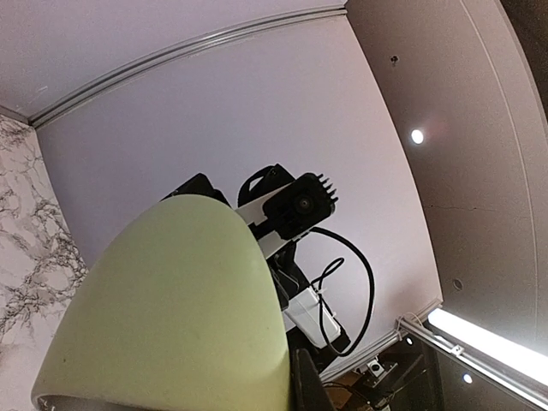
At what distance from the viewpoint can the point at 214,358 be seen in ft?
0.208

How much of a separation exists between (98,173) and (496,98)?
1979mm

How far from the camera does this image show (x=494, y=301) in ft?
6.368

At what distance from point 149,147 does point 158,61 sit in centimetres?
22.5

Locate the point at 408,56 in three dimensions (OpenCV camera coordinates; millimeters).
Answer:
(960, -1158, 1797)

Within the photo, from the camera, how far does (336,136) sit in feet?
2.513

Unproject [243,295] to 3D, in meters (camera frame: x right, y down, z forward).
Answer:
(-0.011, 0.025, 0.084)

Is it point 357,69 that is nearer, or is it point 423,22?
point 357,69

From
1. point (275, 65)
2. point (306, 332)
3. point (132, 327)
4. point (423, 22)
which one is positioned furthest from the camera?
point (423, 22)

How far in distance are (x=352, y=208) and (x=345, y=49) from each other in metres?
0.476

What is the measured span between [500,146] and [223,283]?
79.37 inches

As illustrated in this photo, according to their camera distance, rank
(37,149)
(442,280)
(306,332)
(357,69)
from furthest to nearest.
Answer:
1. (442,280)
2. (357,69)
3. (37,149)
4. (306,332)

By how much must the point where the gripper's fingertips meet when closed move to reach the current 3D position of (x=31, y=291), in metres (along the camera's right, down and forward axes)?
(-0.408, 0.078, 0.249)

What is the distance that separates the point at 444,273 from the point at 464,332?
87.47 inches

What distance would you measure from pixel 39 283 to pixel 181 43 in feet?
2.053

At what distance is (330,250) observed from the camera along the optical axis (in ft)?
2.591

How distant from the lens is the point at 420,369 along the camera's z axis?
336.5cm

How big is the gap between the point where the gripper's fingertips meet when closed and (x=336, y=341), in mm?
425

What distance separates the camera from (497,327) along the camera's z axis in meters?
1.965

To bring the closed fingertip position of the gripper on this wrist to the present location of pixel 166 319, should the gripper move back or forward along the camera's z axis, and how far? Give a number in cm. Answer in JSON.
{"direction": "back", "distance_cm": 2.7}

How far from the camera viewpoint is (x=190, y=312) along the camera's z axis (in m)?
0.071

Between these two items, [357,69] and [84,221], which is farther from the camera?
[357,69]

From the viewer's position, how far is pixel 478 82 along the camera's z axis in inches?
54.20

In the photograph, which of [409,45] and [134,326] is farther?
[409,45]

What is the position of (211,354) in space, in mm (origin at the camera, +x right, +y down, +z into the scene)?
(-16, 35, 64)

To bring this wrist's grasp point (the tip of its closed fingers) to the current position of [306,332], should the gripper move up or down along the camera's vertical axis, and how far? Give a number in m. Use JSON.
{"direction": "down", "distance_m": 0.139}

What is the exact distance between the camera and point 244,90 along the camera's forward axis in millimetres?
696
